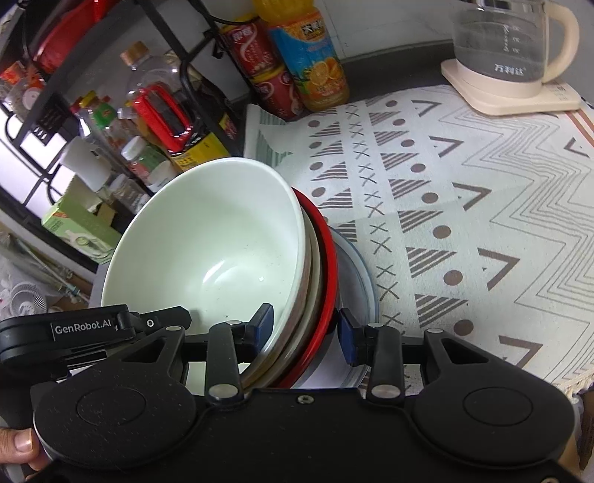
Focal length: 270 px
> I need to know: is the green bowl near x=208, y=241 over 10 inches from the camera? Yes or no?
no
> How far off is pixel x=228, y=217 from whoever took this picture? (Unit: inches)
7.3
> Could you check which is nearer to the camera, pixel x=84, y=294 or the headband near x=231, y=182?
no headband in view
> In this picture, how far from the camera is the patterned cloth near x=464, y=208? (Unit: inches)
9.7
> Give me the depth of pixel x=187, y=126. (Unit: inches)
12.0
